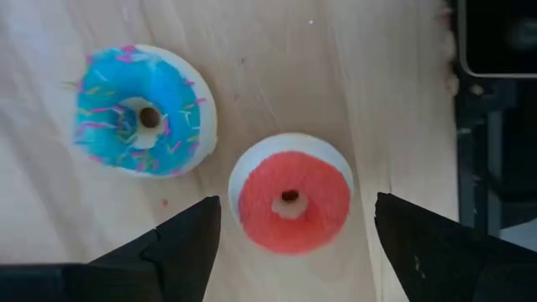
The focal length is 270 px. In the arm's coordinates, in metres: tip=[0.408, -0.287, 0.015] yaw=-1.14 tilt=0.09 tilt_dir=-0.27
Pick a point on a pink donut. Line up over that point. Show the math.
Pink donut: pixel (292, 204)
Where the gripper would land: (295, 200)
Offset right in the picture ≈ -0.002 m
Offset up in the picture ≈ -0.001 m
Picture right, in the arm's axes = (cos(yaw), sin(yaw)) = (cos(-1.14), sin(-1.14)) = (0.418, -0.909)
Picture up, in the arm's axes = (-sin(yaw), cos(yaw)) = (0.909, 0.418)
Move = offset right × picture right + offset up × picture up = -0.002 × (0.418, -0.909) + (-0.001) × (0.909, 0.418) = (-0.002, 0.001) m
Target = tip + move = (0.408, -0.287) + (-0.002, 0.001) = (0.406, -0.286) m
Distance to move = √((-0.002)² + 0.001²) = 0.002 m
Lined up before the move (within 0.02 m)? 0.002 < 0.02, so yes
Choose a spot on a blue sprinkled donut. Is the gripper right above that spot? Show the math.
Blue sprinkled donut: pixel (144, 109)
Where the gripper would land: (295, 200)
Offset right in the picture ≈ -0.057 m
Offset up in the picture ≈ 0.037 m
Picture right, in the arm's axes = (cos(yaw), sin(yaw)) = (cos(-1.14), sin(-1.14)) = (0.418, -0.909)
Picture up, in the arm's axes = (-sin(yaw), cos(yaw)) = (0.909, 0.418)
Move = offset right × picture right + offset up × picture up = -0.057 × (0.418, -0.909) + 0.037 × (0.909, 0.418) = (0.010, 0.067) m
Target = tip + move = (0.408, -0.287) + (0.010, 0.067) = (0.418, -0.220) m
Distance to move = √(0.010² + 0.067²) = 0.068 m
Lined up (within 0.02 m)? 0.068 ≥ 0.02, so no
